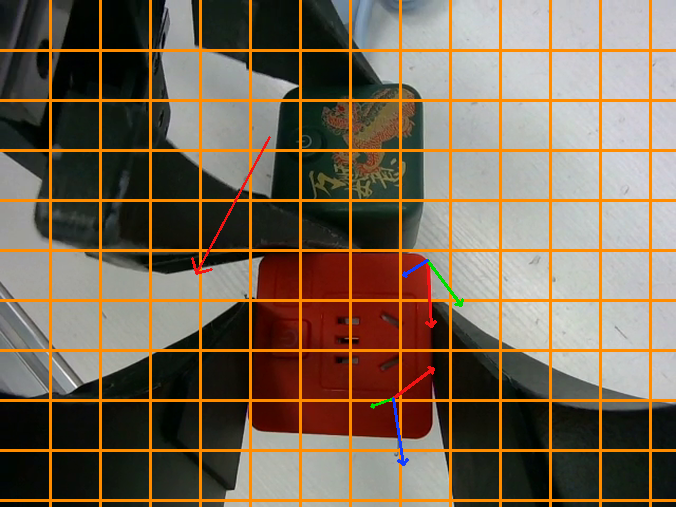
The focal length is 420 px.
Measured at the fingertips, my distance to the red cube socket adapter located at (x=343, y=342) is 1.8 centimeters.
